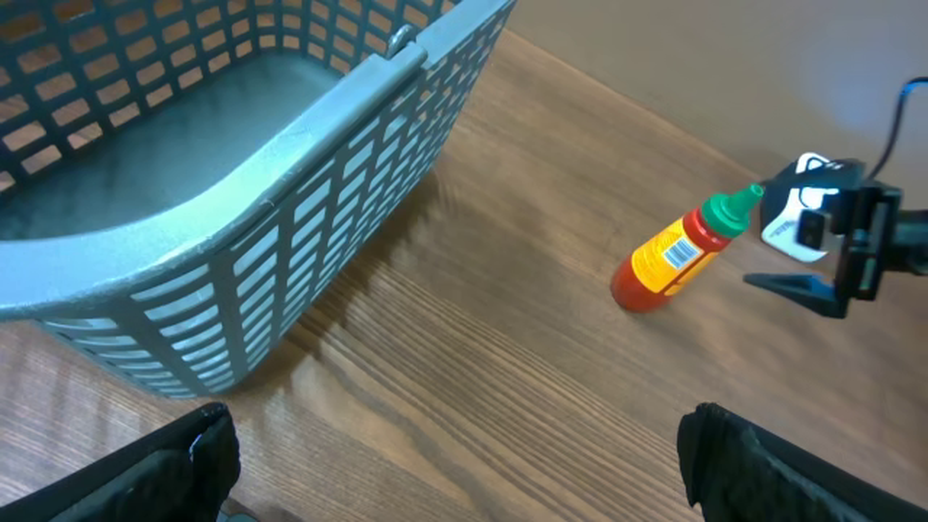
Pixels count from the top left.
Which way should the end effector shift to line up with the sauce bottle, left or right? right
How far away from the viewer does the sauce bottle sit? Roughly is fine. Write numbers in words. forty-four centimetres
